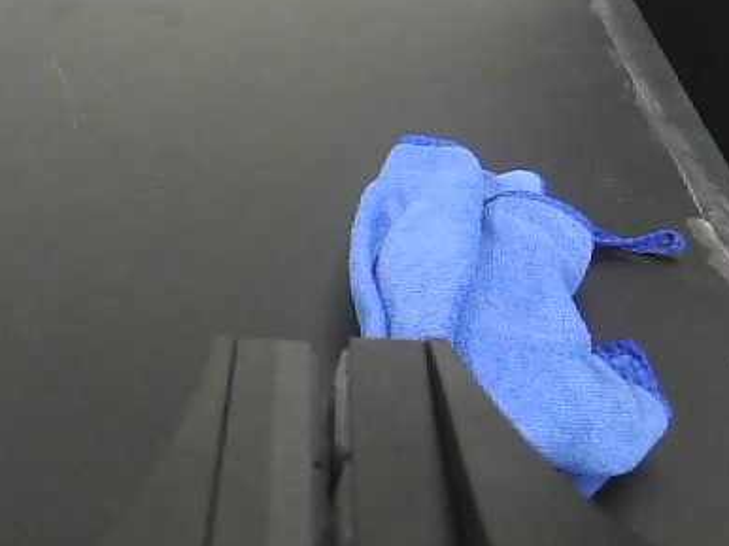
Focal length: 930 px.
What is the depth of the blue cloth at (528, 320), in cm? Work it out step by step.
True size ≈ 10.3 cm
Endpoints: (352, 246), (655, 374)
Size in the image = √((655 - 352)² + (374 - 246)²) = 329 px
Distance from the camera = focal length × true size / size in the image = 930 × 10.3 / 329 = 29.1 cm
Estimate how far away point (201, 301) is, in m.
0.325
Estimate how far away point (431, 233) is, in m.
0.289
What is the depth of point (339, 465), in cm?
9.2
